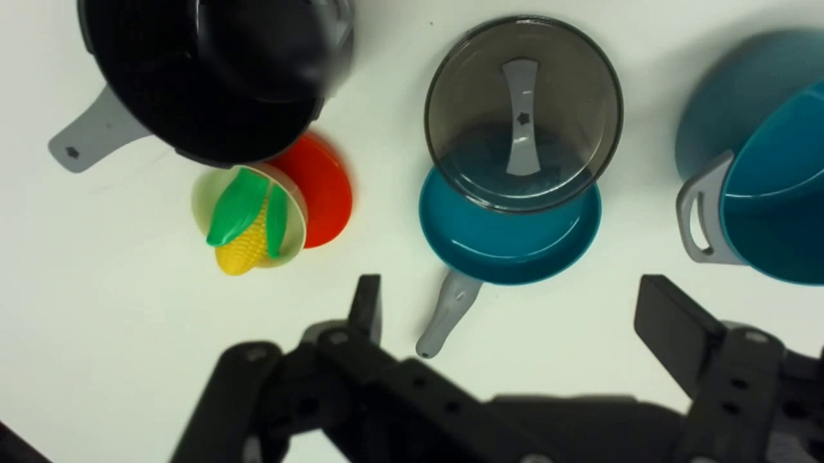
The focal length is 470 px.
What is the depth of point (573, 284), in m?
0.357
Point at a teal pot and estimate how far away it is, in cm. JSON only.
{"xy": [721, 122], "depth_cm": 23.1}
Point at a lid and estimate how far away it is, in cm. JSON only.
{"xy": [523, 116], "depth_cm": 26.4}
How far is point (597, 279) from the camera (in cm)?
35.2
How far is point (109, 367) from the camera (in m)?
0.496
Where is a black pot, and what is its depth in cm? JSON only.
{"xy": [158, 109], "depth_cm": 25.4}
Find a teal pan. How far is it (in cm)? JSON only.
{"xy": [508, 253], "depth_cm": 34.5}
